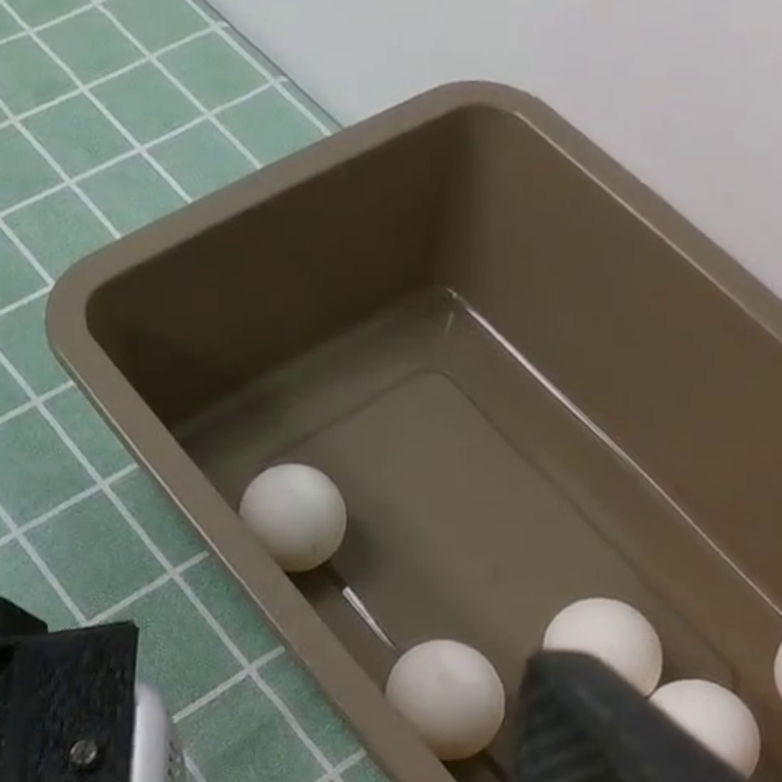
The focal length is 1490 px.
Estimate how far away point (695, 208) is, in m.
0.555
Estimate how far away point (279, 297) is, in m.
0.592
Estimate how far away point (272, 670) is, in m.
0.539
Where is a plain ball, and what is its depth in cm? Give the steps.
Pixel: (443, 685)
Endpoints: (410, 650), (491, 741)
Span in the image = √((491 - 410)² + (741 - 650)²) = 122 px
Physical span ≈ 3.9 cm
Distance = focal length × physical span / span in the image = 1490 × 3.9 / 122 = 47.6 cm
